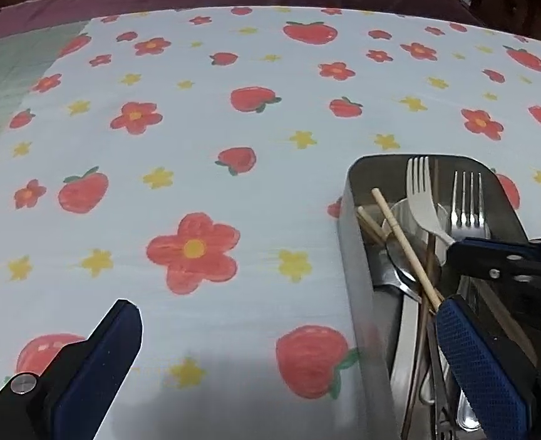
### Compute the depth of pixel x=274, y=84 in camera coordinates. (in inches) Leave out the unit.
16.5

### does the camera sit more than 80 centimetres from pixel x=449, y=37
No

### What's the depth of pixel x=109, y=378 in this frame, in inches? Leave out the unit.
3.6

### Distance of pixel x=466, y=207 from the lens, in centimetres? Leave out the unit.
26.2

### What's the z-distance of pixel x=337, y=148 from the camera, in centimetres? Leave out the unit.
35.1

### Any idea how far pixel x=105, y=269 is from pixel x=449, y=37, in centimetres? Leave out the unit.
59.9

